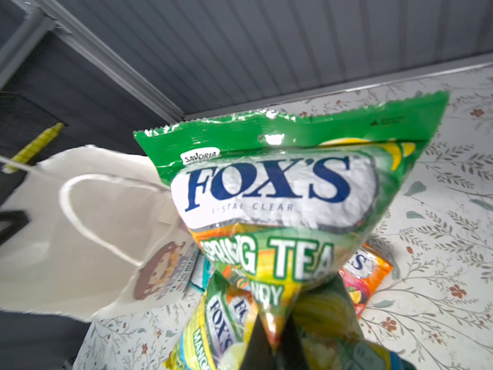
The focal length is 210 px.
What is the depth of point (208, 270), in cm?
40.7
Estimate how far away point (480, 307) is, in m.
0.248
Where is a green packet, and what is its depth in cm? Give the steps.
Pixel: (285, 186)
Endpoints: (199, 245), (395, 101)
Span in the image = √((395 − 199)² + (245 − 101)²) = 243 px
True span ≈ 8.6 cm
Distance from the camera = focal length × true span / span in the image = 210 × 8.6 / 243 = 7.4 cm
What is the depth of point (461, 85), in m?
0.351
